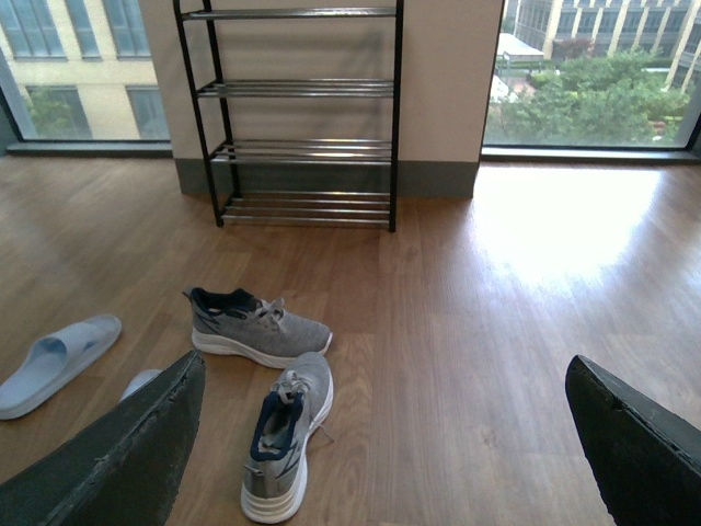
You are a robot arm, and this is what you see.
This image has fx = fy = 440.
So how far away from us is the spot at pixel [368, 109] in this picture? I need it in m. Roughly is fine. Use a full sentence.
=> The z-distance from the camera to the spot at pixel [368, 109] is 1.2 m.
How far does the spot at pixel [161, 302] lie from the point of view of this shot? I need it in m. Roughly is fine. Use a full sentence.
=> The range from the camera to the spot at pixel [161, 302] is 0.9 m.
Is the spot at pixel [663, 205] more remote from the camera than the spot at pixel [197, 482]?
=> yes
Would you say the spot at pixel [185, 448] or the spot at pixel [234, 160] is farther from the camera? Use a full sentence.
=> For the spot at pixel [185, 448] versus the spot at pixel [234, 160], the deeper object is the spot at pixel [234, 160].
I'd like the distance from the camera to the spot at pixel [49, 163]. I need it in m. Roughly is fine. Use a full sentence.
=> The camera is separated from the spot at pixel [49, 163] by 1.7 m.
